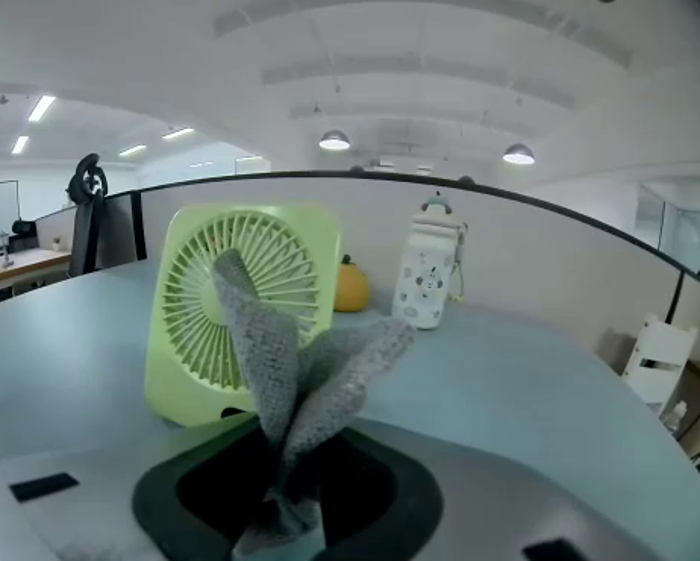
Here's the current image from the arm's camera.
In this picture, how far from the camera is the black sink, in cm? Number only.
No black sink visible

Of the two, the fan and the spot at (x=338, y=105), which one is farther back?
spot at (x=338, y=105)

